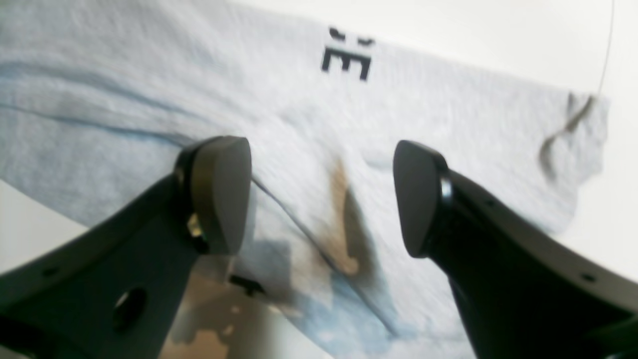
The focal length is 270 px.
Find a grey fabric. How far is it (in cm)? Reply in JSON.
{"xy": [138, 76], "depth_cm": 21.3}
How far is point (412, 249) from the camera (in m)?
0.09
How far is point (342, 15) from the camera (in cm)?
22.2
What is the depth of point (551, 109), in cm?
21.2
